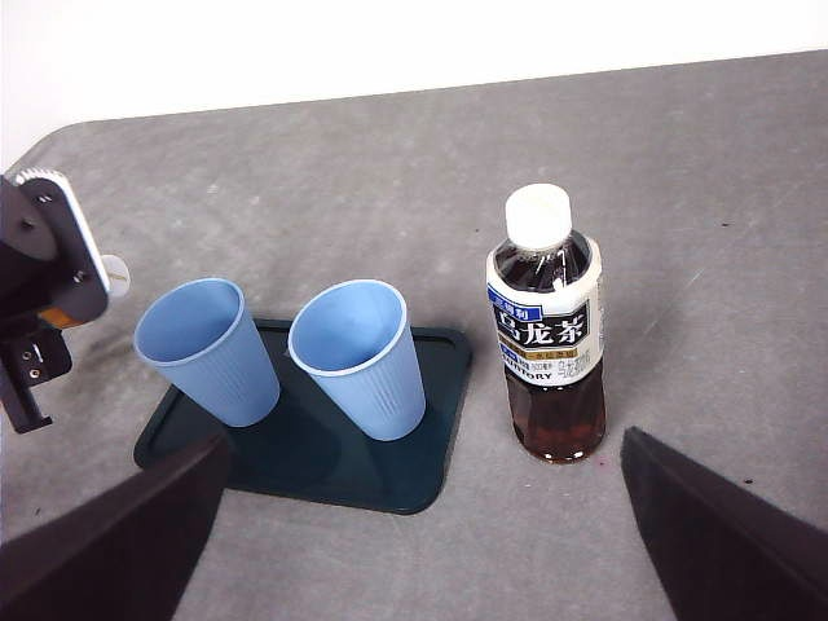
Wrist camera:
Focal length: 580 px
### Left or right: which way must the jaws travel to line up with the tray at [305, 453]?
left

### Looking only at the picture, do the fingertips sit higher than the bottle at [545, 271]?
no

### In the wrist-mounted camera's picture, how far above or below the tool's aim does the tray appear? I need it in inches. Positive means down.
7.6

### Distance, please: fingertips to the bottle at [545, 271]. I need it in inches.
6.9

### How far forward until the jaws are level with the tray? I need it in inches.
10.8

